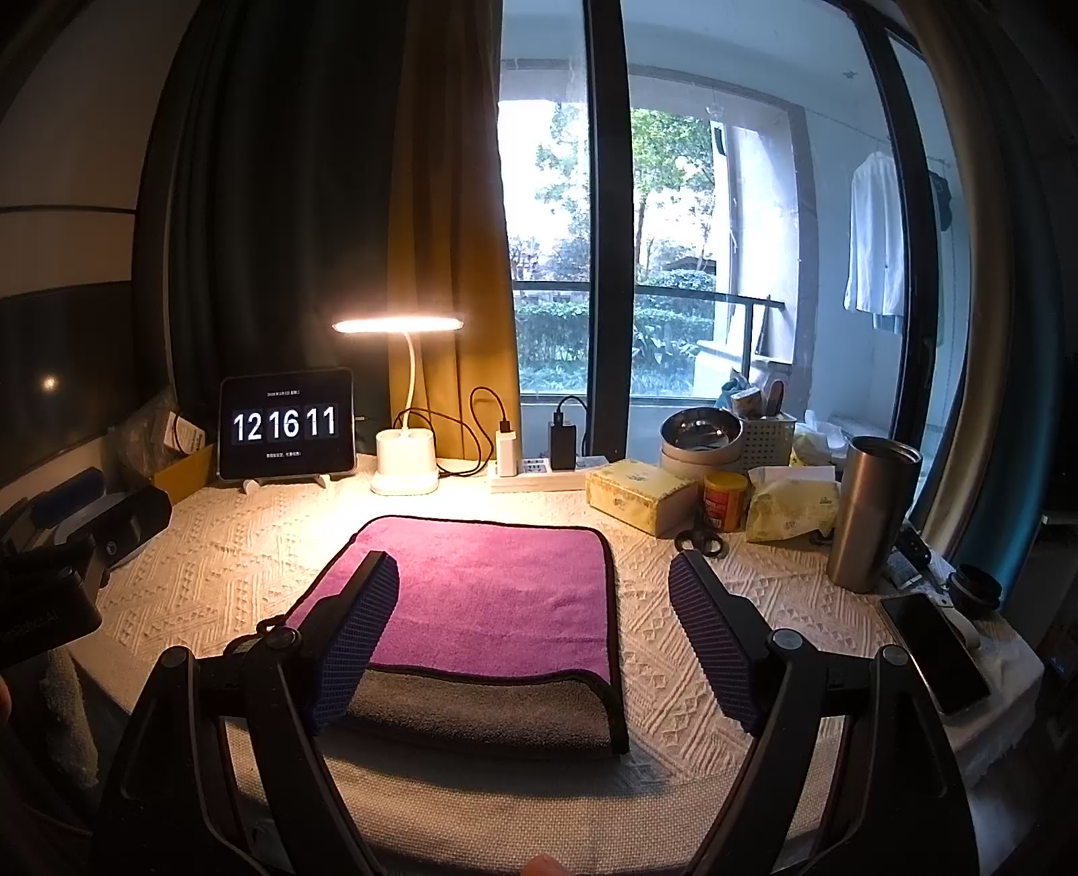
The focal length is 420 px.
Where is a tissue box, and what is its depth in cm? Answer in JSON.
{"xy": [645, 497], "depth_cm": 47.4}
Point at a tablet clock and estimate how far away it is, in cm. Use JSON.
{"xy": [282, 424], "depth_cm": 59.5}
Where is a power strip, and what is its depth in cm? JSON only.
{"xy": [537, 476], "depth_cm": 60.7}
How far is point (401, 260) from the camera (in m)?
0.573
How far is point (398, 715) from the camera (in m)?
0.215
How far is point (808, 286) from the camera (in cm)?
182.2
